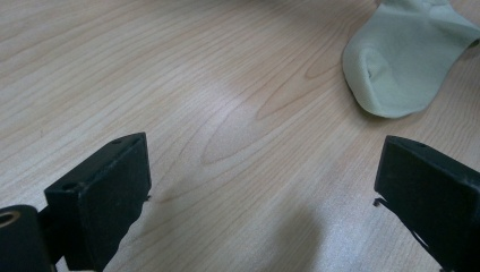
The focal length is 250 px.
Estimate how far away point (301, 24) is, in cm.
19.0
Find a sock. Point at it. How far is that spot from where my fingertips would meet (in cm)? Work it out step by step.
Where the fingertips would meet: at (261, 152), depth: about 11.4 cm
Sock: at (404, 49), depth: about 18.4 cm
Ahead = object depth - fingertip depth = 18.4 - 11.4 = 7.0 cm
Right of the fingertips: about 11.5 cm
Down from the fingertips: about -7.3 cm
Total distance = sqrt(ahead^2 + right^2 + down^2) = sqrt(7.0^2 + 11.5^2 + (-7.3)^2) = 15.3 cm
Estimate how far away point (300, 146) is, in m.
0.13
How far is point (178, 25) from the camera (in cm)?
16.8
